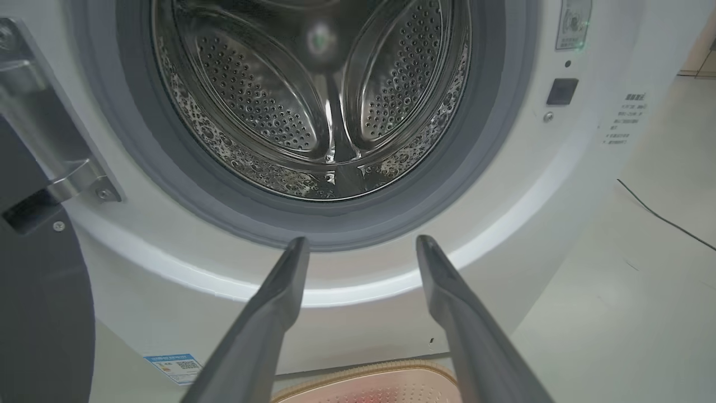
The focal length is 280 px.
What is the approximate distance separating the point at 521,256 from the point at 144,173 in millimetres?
389

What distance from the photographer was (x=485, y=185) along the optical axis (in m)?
0.27

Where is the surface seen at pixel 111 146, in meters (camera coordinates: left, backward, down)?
(0.188, -0.203, -0.040)

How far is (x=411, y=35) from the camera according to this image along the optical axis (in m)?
0.46

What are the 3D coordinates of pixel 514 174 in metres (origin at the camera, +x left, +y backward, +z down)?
(-0.155, -0.266, -0.023)

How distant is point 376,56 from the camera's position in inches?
18.92

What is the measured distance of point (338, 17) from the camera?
1.393 feet

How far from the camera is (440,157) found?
28.4 cm

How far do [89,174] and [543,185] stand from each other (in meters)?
0.40

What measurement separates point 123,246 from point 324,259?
0.623 ft

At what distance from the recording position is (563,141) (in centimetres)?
24.5

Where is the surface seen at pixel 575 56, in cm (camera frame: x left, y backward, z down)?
(-17.0, -20.3, -11.1)

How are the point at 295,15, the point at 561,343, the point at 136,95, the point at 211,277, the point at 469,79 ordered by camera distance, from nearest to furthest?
the point at 136,95 < the point at 469,79 < the point at 211,277 < the point at 295,15 < the point at 561,343

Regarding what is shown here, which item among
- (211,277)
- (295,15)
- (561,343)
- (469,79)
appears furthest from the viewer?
(561,343)

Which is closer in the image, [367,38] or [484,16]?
[484,16]

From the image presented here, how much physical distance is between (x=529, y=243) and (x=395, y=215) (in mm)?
159

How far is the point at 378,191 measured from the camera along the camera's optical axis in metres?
0.34

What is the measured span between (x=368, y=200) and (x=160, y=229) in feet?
0.71

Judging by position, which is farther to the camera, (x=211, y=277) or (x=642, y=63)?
(x=211, y=277)

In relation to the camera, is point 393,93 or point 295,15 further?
point 393,93

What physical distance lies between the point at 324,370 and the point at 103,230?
1.194ft

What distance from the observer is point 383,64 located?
1.613 feet

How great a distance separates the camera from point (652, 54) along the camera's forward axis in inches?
7.49
